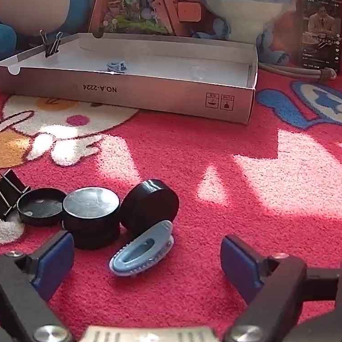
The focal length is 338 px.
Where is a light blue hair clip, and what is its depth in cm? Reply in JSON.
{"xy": [141, 255], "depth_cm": 16.2}
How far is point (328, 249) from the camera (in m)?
0.170
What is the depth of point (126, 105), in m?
0.338
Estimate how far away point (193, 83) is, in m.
0.306
